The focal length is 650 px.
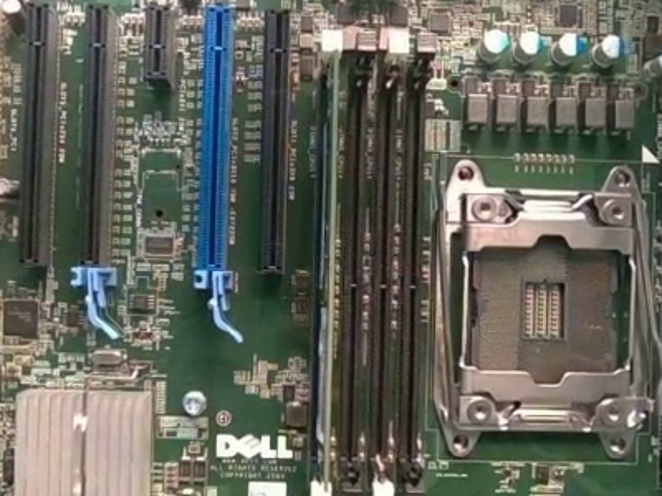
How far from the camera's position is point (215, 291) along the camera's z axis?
0.214 m

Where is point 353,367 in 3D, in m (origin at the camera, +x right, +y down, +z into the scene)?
(0.008, 0.042, 0.227)

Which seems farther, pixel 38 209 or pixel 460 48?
pixel 460 48

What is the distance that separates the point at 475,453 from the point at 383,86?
0.134 meters

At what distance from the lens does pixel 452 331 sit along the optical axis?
23.1 cm

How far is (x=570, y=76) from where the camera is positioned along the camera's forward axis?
0.790ft

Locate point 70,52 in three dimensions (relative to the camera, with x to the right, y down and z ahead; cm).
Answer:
(-9.3, -7.0, 22.9)

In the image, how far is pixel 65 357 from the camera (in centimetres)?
22.2

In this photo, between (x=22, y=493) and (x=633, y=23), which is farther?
(x=633, y=23)

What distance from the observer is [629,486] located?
0.769 feet

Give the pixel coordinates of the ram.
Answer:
(325, 281)

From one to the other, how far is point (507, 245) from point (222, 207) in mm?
99

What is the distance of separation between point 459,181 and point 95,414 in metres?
0.150

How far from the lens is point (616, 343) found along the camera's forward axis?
23.5 cm

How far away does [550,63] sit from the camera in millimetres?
240

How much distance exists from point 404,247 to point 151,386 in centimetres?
10.1

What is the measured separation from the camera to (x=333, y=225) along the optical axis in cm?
22.5

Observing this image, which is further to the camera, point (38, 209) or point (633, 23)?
point (633, 23)
